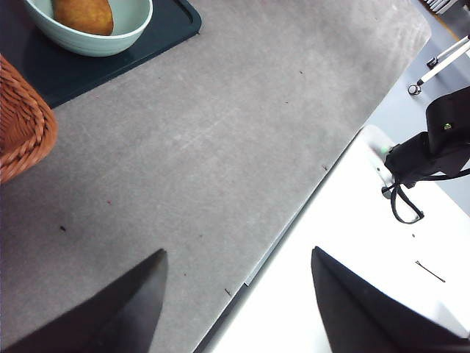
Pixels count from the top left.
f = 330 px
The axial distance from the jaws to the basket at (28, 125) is 14.1 centimetres.
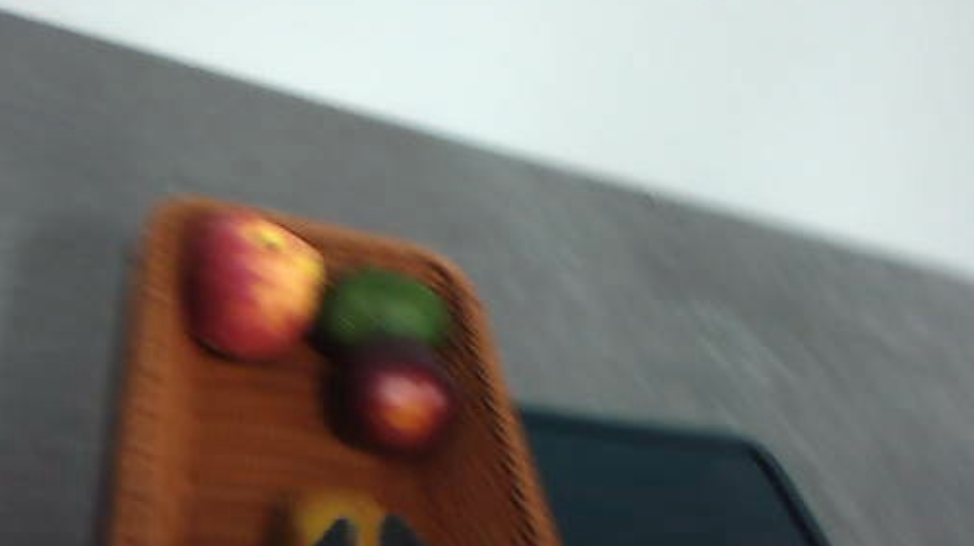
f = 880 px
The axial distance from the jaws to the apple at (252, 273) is 32.1 centimetres.
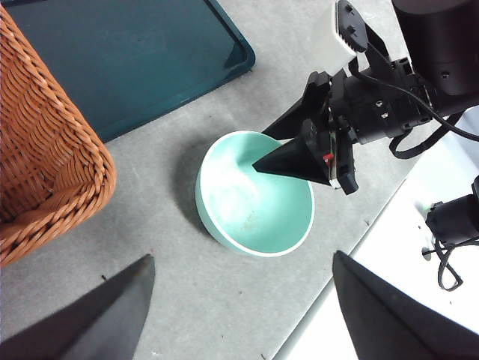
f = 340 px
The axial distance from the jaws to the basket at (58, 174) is 13.7 centimetres.
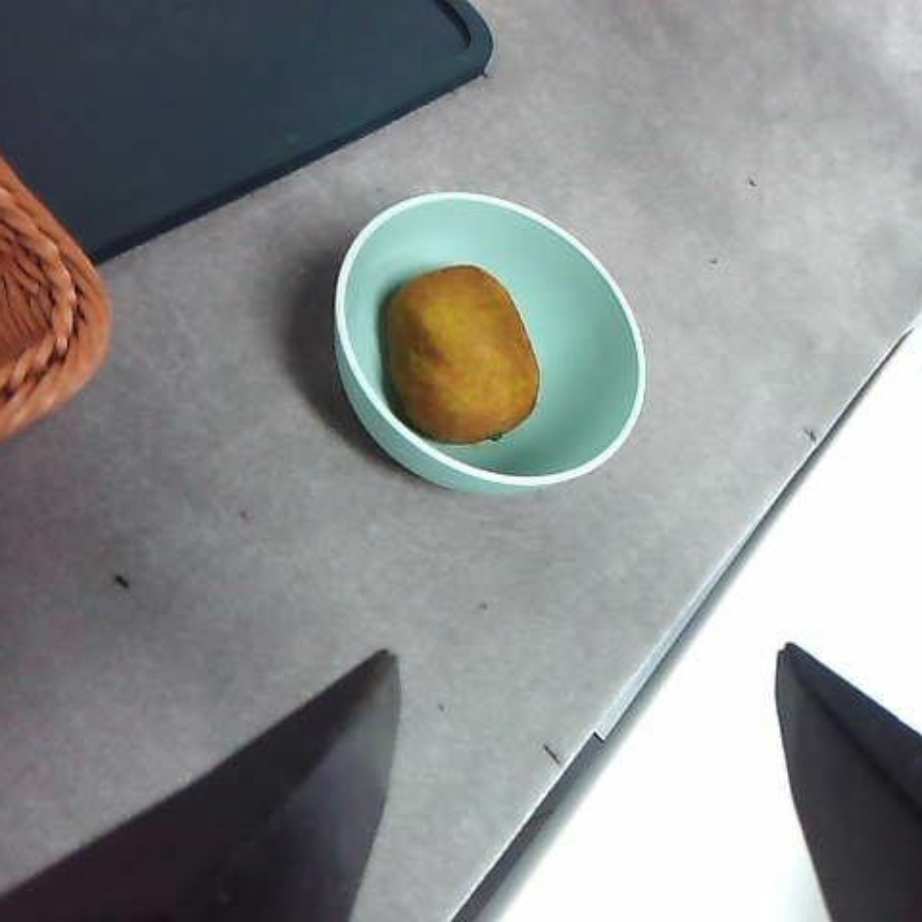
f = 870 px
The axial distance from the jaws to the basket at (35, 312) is 14.0 centimetres.
